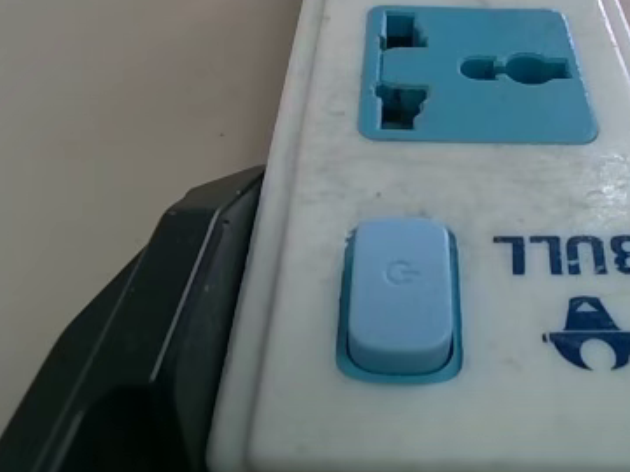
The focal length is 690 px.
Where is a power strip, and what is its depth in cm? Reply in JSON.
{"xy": [492, 333], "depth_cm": 7.3}
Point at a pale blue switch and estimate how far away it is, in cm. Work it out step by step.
Pixel: (403, 310)
Edge pixels: (402, 219), (402, 374)
Apparent size = 374 − 219 = 155 px
True size ≈ 1.7 cm
Depth = focal length × true size ÷ apparent size = 690 × 1.7 ÷ 155 = 7.6 cm
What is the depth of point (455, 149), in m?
0.092
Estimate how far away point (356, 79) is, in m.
0.103
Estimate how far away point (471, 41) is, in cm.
11.0
